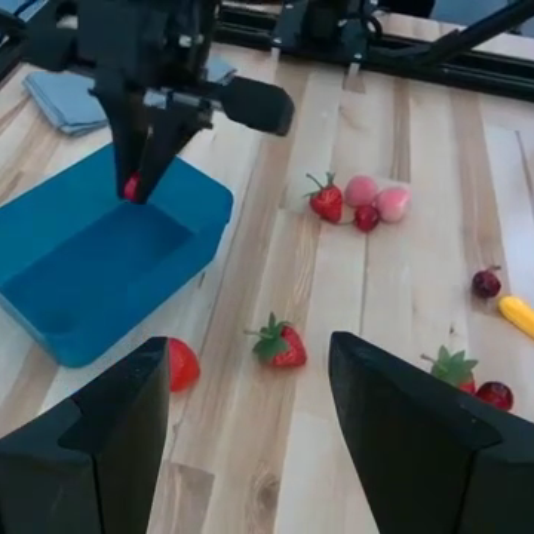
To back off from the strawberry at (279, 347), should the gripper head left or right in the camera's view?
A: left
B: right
A
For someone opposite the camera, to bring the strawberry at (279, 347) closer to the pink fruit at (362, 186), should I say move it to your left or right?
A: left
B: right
A
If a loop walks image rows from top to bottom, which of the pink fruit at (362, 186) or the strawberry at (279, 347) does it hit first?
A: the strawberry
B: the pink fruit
B
